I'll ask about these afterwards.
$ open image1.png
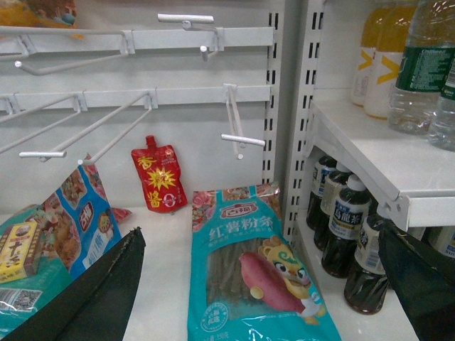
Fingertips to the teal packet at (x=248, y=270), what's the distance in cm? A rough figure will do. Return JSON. {"value_cm": 36}
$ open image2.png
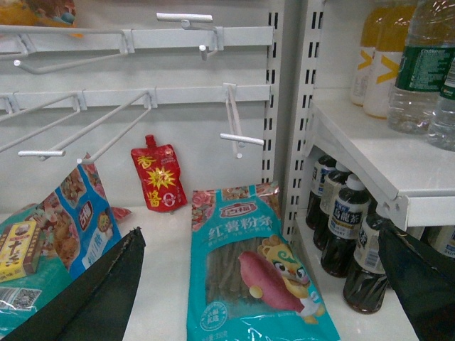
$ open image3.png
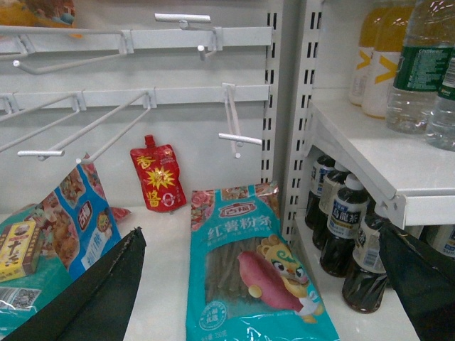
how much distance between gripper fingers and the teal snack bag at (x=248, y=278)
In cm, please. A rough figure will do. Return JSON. {"value_cm": 36}
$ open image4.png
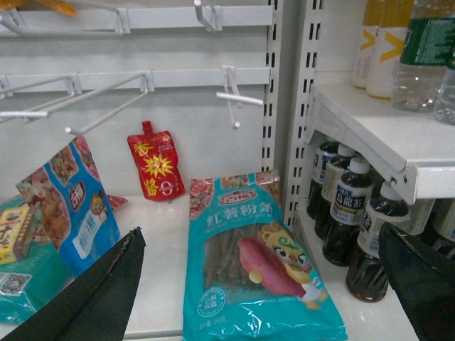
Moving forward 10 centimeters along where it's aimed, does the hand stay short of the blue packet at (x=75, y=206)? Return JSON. {"value": true}
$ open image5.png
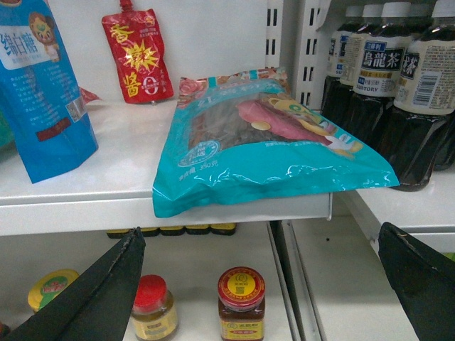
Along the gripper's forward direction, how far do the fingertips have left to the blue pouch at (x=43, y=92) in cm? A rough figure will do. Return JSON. {"value_cm": 21}
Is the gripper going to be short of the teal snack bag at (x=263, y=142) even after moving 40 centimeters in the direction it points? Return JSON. {"value": false}
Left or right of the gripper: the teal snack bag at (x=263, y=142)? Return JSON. {"value": "right"}
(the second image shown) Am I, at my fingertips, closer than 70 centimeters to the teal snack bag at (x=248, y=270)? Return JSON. {"value": true}
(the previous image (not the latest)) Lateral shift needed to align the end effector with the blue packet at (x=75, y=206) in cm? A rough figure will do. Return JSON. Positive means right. {"right_cm": -20}
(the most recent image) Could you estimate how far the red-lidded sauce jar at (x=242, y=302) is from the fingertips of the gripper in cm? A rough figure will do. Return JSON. {"value_cm": 33}
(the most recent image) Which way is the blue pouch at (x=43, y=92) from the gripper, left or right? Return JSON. {"value": "left"}
